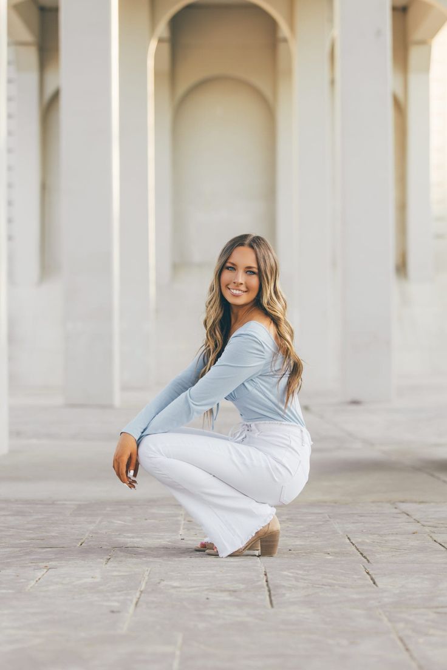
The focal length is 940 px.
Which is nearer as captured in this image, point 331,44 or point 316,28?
point 316,28

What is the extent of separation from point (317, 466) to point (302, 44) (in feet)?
49.7

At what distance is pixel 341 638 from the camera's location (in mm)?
3039

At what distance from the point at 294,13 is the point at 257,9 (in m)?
4.51

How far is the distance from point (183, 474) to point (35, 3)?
22431 mm

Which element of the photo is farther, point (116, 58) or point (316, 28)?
point (316, 28)

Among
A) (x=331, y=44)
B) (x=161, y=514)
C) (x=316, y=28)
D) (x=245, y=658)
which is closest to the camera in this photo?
(x=245, y=658)

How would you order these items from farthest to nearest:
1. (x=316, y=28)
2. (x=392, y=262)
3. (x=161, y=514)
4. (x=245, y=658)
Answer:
(x=316, y=28), (x=392, y=262), (x=161, y=514), (x=245, y=658)

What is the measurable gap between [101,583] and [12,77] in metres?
22.7

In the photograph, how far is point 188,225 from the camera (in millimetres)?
25938

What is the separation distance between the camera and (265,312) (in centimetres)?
455

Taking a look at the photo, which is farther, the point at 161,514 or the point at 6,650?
the point at 161,514

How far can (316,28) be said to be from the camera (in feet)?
68.7

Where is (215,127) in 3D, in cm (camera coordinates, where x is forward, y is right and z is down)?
(2567, -22, -569)

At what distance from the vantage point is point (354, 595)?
3.61 m

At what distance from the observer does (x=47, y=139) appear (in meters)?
25.2

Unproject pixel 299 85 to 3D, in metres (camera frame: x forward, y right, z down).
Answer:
(20.98, 1.69, -5.59)

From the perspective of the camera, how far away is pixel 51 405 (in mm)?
15914

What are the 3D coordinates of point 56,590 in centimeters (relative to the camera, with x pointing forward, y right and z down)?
(370, -66, 101)

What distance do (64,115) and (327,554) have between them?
474 inches

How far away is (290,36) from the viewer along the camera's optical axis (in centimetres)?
2128

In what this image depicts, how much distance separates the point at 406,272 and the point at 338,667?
2381 centimetres

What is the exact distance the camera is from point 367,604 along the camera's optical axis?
3473mm
